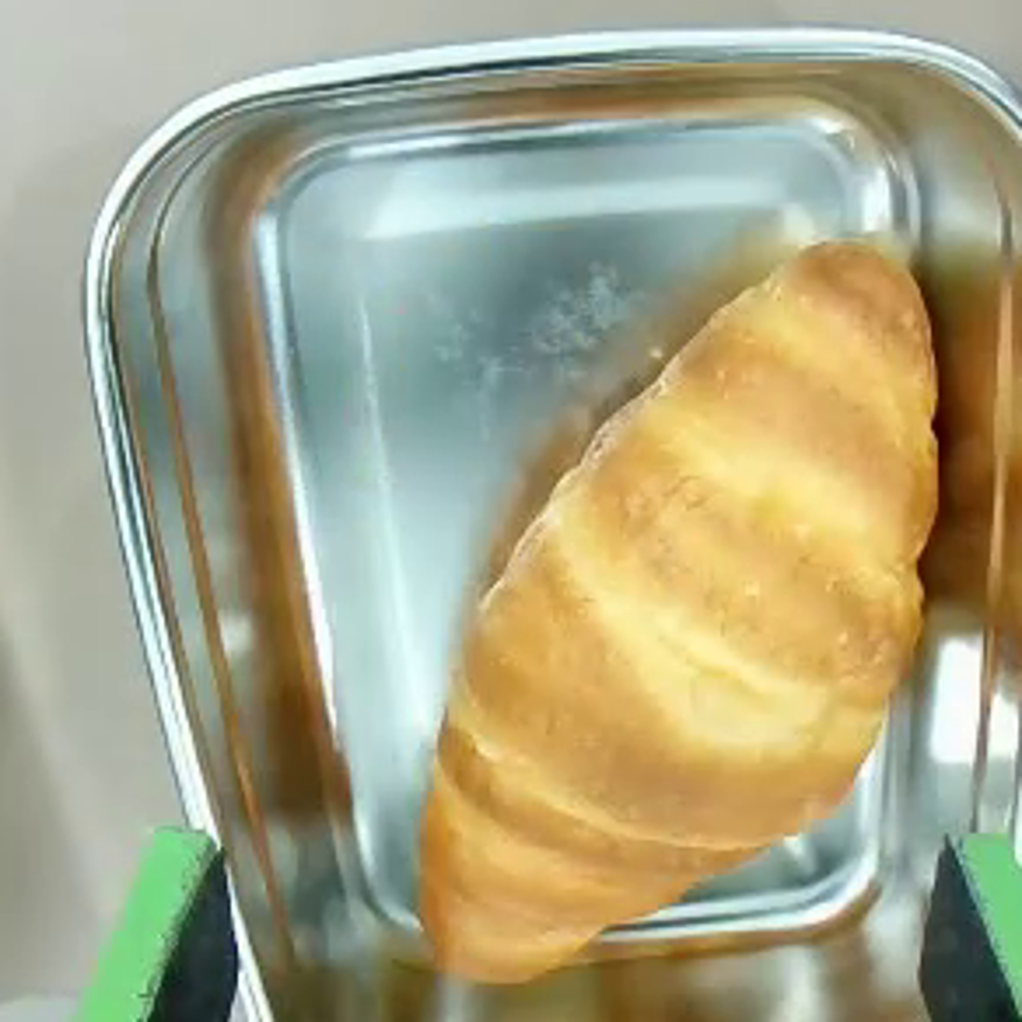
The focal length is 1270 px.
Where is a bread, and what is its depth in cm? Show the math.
Location: (684, 607)
Endpoints: (527, 527), (876, 741)
Size in pixels = sqrt((876 - 527)^2 + (741 - 527)^2) = 409 px
Real size ≈ 6.3 cm
Depth = focal length * real size / size in pixels = 1270 * 6.3 / 409 = 19.6 cm
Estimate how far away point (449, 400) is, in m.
0.212
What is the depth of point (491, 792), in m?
0.196
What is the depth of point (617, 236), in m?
0.203
